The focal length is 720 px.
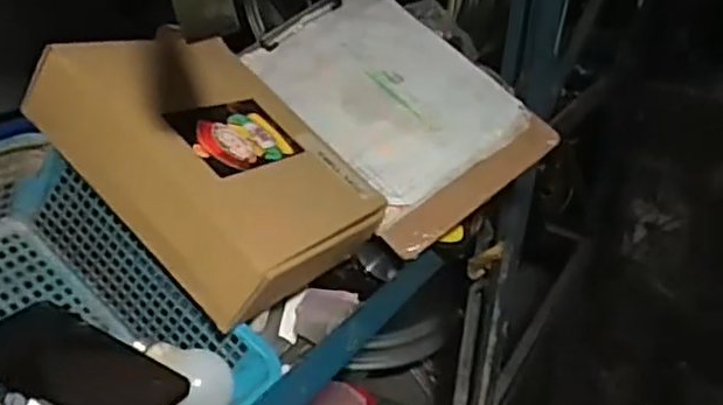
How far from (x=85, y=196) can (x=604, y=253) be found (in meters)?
1.932

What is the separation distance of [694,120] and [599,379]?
994 mm

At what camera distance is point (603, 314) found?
2382 millimetres

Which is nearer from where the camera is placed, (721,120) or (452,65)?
(452,65)

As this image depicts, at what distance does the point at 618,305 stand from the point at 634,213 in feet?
1.175

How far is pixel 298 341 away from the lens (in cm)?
65.9

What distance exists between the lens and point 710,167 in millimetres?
2012

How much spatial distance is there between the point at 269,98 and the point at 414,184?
0.178m

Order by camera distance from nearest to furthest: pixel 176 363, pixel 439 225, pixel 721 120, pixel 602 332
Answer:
pixel 176 363, pixel 439 225, pixel 721 120, pixel 602 332

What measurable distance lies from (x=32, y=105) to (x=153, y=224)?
0.149 metres

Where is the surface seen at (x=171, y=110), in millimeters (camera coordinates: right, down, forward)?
(-168, -82, 635)

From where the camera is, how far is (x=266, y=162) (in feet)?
2.159

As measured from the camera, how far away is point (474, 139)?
2.592ft

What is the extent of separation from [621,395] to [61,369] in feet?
7.119

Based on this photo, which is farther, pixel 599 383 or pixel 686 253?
pixel 599 383

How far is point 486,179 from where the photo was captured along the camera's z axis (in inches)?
30.21

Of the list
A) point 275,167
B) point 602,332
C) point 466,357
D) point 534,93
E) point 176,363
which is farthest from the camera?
point 602,332

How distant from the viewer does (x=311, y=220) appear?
2.096 ft

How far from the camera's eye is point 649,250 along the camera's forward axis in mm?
2177

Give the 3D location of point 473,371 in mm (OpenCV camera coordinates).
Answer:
(188, 284, 1201)

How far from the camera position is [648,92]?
197.6cm

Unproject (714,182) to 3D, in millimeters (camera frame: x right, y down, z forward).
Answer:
(1014, -57, 2037)

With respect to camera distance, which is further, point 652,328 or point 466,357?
point 652,328
